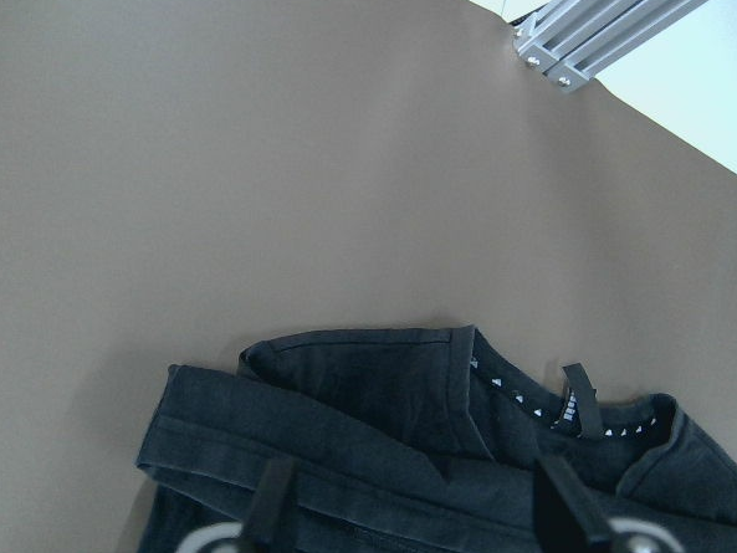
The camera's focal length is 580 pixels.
Between the spot at pixel (547, 61) and the spot at pixel (471, 385), the one lying at greater depth is the spot at pixel (547, 61).
Seen from the camera, the spot at pixel (506, 441) lies at a depth of 39.3cm.
The spot at pixel (411, 137) has a depth from the camera of 41.8cm.
Comparing the spot at pixel (476, 342) with the spot at pixel (636, 536), the object at greater depth is the spot at pixel (476, 342).
The image puts the spot at pixel (332, 354) at a depth of 35.2cm.
